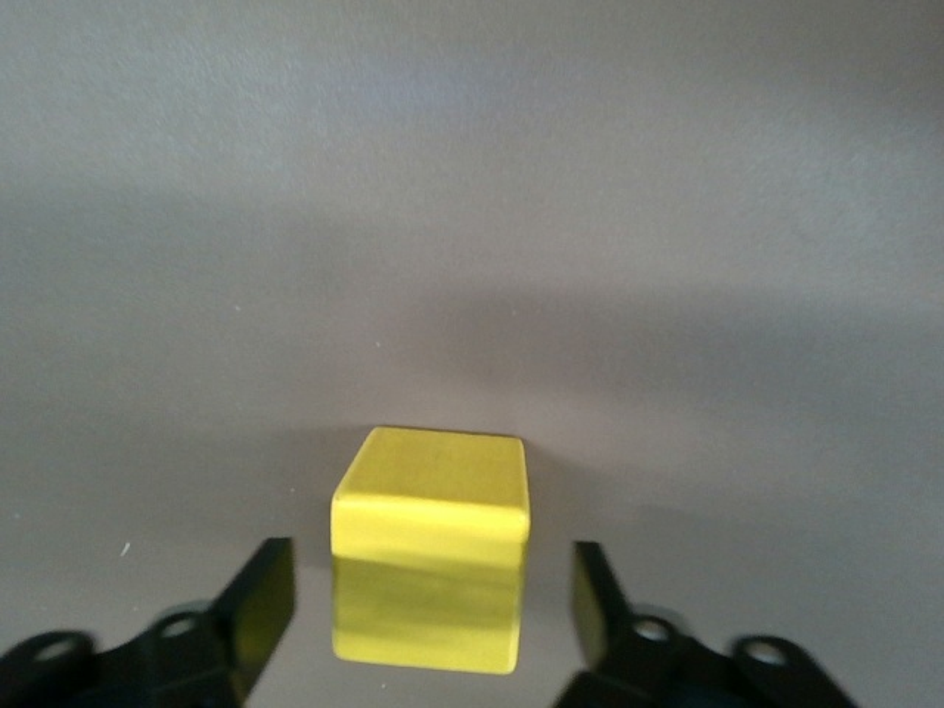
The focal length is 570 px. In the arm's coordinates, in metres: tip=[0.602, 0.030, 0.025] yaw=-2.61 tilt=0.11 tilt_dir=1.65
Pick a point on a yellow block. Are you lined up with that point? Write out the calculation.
Yellow block: pixel (432, 546)
Where the gripper would land: (438, 564)
Error right in the picture ≈ 0.001 m
Error up in the picture ≈ 0.016 m
Picture right, in the arm's axes = (cos(yaw), sin(yaw)) = (cos(-2.61), sin(-2.61)) = (-0.862, -0.507)
Picture up, in the arm's axes = (-sin(yaw), cos(yaw)) = (0.507, -0.862)
Move = error right · picture right + error up · picture up = 0.001 · (-0.862, -0.507) + 0.016 · (0.507, -0.862) = (0.007, -0.014) m
New position = tip + move = (0.602, 0.030) + (0.007, -0.014) = (0.609, 0.016) m
Distance to move = √(0.007² + (-0.014)²) = 0.016 m
Lined up (within 0.02 m)? 0.016 < 0.02, so yes
